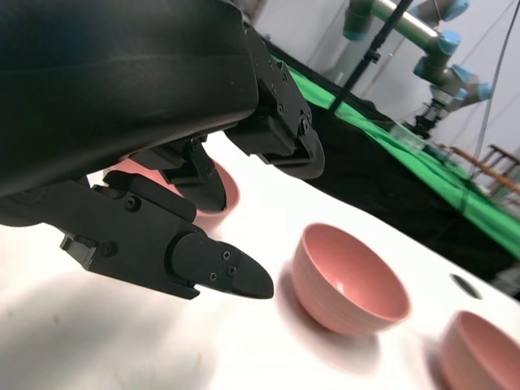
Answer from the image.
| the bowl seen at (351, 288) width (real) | 10.0 cm. |
